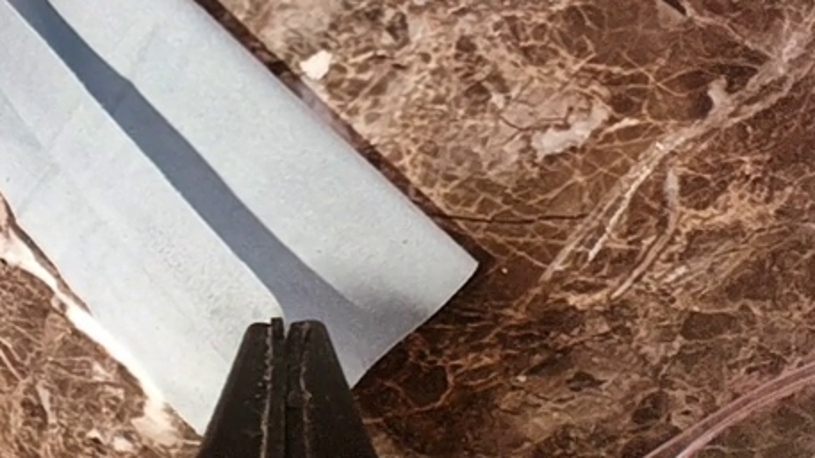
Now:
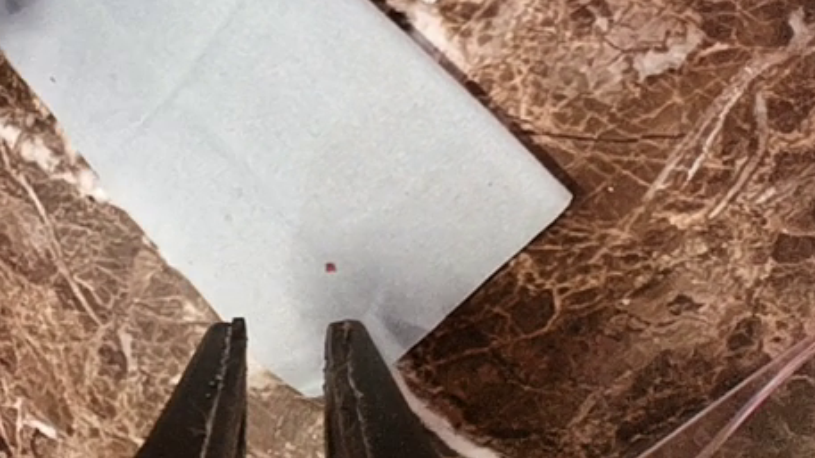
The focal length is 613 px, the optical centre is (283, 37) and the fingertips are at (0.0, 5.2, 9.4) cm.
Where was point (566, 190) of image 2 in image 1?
[472, 258]
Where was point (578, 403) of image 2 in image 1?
out of view
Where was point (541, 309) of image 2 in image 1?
[434, 384]
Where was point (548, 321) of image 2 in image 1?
[442, 396]
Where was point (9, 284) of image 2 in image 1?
out of view
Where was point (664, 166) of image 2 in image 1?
[563, 247]
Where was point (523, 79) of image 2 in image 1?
[412, 159]
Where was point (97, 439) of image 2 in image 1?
out of view
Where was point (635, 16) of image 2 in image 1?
[535, 92]
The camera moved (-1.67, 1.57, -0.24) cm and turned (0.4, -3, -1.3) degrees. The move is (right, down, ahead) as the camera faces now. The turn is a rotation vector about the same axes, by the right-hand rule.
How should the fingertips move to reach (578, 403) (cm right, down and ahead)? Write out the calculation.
In image 1: out of view, so can't triangulate
Depth ≈ 9.6 cm
Right of the camera ≈ 5.8 cm
Down from the camera ≈ 7.2 cm
Offset = (right, down, depth) - fingertips = (5.8, 7.2, 9.6) - (0.0, 5.2, 9.4) = (5.8, 2.0, 0.2) cm
Between the fingers? no
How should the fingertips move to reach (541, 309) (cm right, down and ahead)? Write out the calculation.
In image 1: (434, 384)
Lens distortion: too large to triangulate
Depth ≈ 10.2 cm
Right of the camera ≈ 4.9 cm
Down from the camera ≈ 5.2 cm
Offset = (right, down, depth) - fingertips = (4.9, 5.2, 10.2) - (0.0, 5.2, 9.4) = (4.9, 0.0, 0.8) cm
Between the fingers? maybe
